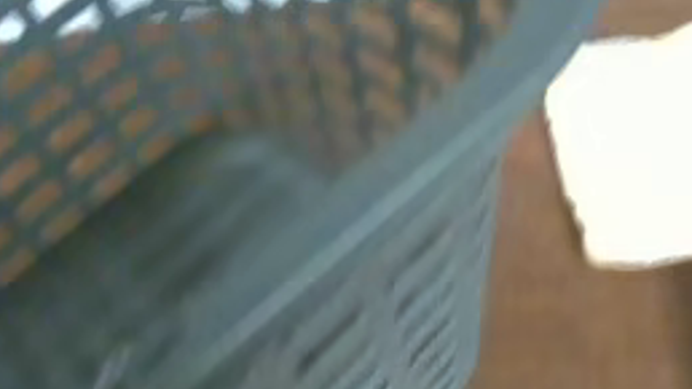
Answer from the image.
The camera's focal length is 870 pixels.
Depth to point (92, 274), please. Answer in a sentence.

In this image, the depth of point (92, 274) is roughly 50.1 cm.

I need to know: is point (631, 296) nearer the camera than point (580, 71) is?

yes

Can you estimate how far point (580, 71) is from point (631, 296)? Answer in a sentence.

From point (631, 296) to point (580, 71) it is 14.9 cm.

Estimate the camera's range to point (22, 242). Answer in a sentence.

The camera is separated from point (22, 242) by 49.6 cm.

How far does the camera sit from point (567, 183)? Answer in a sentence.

Point (567, 183) appears at a camera distance of 49.5 cm.

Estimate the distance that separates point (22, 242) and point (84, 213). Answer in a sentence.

The segment joining point (22, 242) and point (84, 213) has a length of 4.1 cm.

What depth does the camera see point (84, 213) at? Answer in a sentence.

From the lens, point (84, 213) is about 51.9 cm away.

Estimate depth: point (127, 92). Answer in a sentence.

In this image, the depth of point (127, 92) is roughly 46.6 cm.

